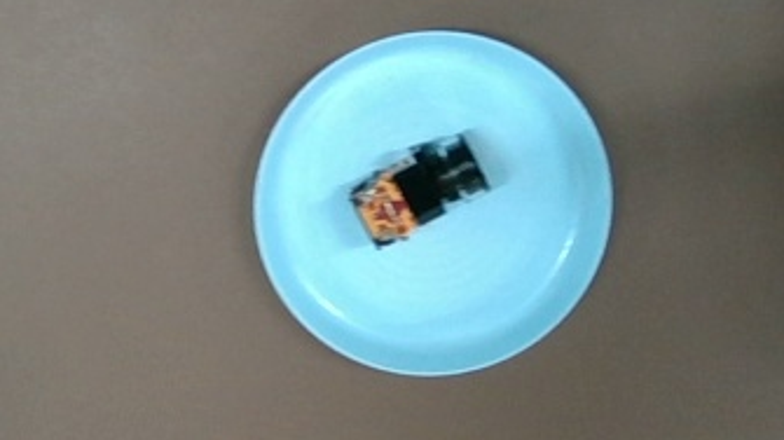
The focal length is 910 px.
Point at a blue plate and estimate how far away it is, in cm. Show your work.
Position in the image: (438, 303)
Edge pixels: (308, 329), (558, 79)
Apparent size = sqrt((558 - 308)^2 + (329 - 79)^2) = 354 px
Actual size ≈ 18.6 cm
Distance = focal length * actual size / apparent size = 910 * 18.6 / 354 = 47.8 cm
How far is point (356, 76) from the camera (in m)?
0.474
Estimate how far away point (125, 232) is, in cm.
51.5
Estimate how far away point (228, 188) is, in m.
0.504
